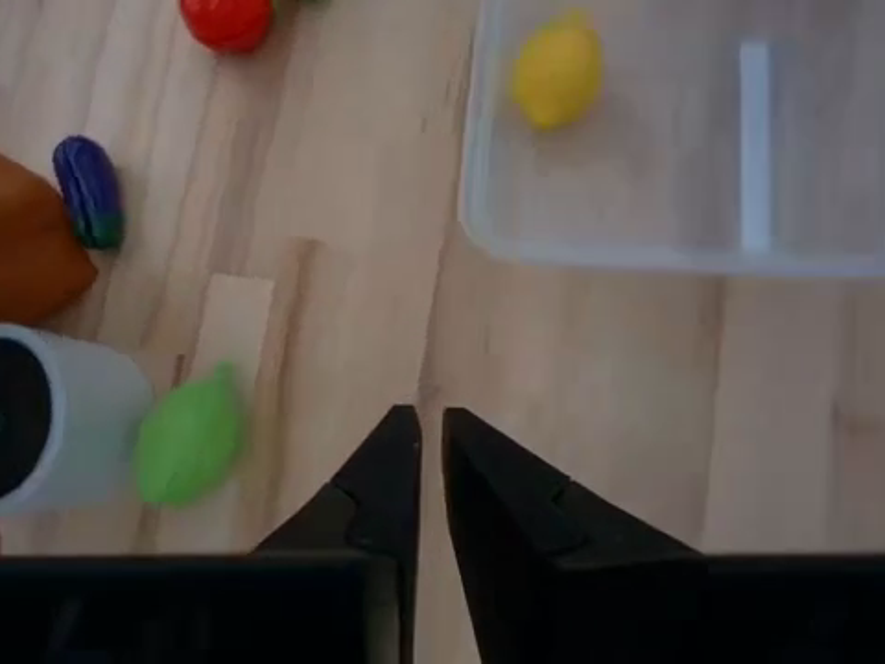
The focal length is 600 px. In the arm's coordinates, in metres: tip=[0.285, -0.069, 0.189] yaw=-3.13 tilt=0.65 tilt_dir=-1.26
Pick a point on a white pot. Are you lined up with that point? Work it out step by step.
White pot: at (100, 388)
Where the gripper would land if lowered vertically: (487, 479)
Offset right in the image ≈ -0.195 m
Offset up in the image ≈ 0.047 m
Image right, in the arm's axes = (cos(yaw), sin(yaw)) = (cos(-3.13), sin(-3.13)) = (-1.000, -0.012)
Image up, in the arm's axes = (-sin(yaw), cos(yaw)) = (0.012, -1.000)
Move = offset right · image right + offset up · image up = -0.195 · (-1.000, -0.012) + 0.047 · (0.012, -1.000) = (0.196, -0.045) m
New position = tip + move = (0.285, -0.069) + (0.196, -0.045) = (0.481, -0.114) m
Distance to move = √(0.196² + (-0.045)²) = 0.201 m
Lined up (within 0.02 m)? 0.201 ≥ 0.02, so no
